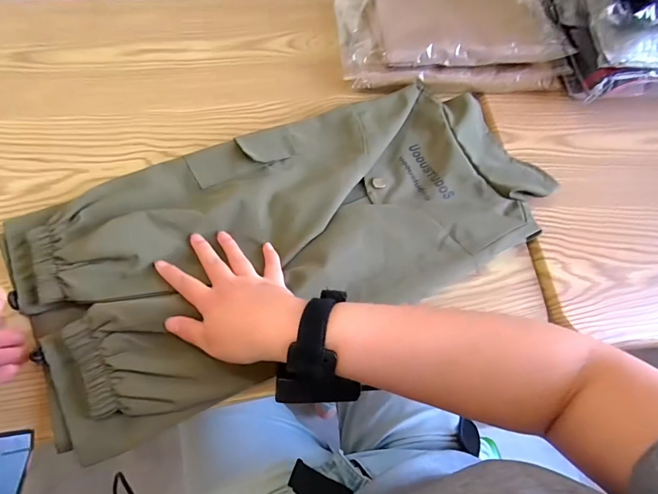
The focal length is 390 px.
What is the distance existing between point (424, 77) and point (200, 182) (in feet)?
1.07

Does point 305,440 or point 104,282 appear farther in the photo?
point 305,440

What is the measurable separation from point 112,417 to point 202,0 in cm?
59.0

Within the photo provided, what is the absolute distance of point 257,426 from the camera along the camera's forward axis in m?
0.56

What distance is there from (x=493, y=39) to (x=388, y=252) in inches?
12.72

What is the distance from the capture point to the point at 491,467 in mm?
220

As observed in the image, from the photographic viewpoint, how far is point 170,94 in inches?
20.05

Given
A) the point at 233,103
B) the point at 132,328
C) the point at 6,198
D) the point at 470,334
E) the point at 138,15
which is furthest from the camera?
the point at 138,15

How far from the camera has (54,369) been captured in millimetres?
313

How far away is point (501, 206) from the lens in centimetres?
45.4

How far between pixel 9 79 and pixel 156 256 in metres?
0.34

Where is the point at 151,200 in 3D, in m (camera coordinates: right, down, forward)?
(-0.179, -0.046, 0.394)

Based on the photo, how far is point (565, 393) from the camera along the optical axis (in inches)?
9.56

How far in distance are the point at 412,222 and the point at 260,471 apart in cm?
40.1

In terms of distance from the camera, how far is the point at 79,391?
0.31m

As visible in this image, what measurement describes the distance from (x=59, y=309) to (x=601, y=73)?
677 millimetres

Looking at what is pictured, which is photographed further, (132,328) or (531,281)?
(531,281)

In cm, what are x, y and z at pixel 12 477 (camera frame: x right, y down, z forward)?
(-20.2, 14.7, 23.7)

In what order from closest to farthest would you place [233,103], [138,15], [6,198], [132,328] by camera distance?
[132,328], [6,198], [233,103], [138,15]

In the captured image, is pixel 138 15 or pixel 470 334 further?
pixel 138 15

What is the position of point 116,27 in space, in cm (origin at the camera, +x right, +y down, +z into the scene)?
(-29.7, -30.5, 55.9)

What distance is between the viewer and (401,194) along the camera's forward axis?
45.7cm

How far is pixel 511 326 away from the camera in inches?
10.79
